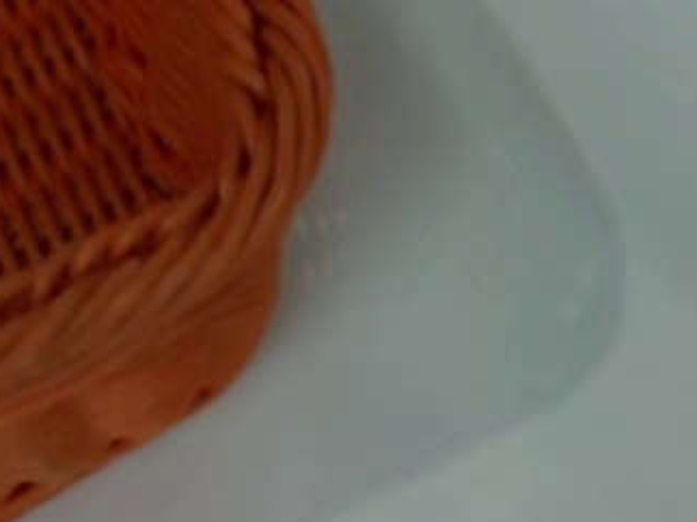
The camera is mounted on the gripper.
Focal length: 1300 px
Between the point at (648, 458) and the point at (253, 238), the one closer to the camera is the point at (253, 238).
Comparing the point at (426, 300) and the point at (3, 348), the smaller distance from the camera belongs to the point at (3, 348).
The point at (452, 48) is at a depth of 31 cm.
distance from the point at (452, 48) to the point at (605, 115) is roughly 4 cm
Along the camera's viewing axis, the point at (605, 115) is 29 cm out.
The camera sees the point at (603, 216) at a depth of 28 cm.
